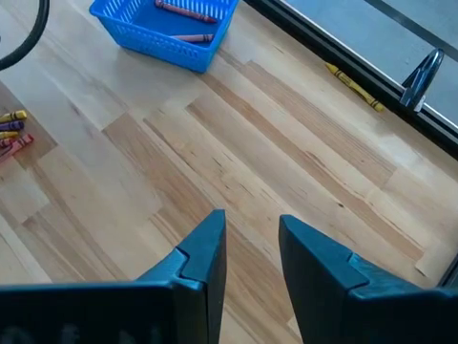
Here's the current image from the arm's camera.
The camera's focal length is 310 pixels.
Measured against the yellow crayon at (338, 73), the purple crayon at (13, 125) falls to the left in the image.
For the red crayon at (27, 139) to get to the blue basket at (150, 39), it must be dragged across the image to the right.
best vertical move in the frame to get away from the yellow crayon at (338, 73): down
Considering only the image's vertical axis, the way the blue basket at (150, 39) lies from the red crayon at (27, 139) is up.
